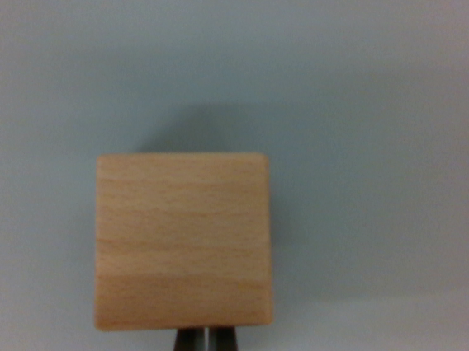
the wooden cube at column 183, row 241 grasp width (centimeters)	3.9
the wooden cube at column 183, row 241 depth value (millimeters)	114
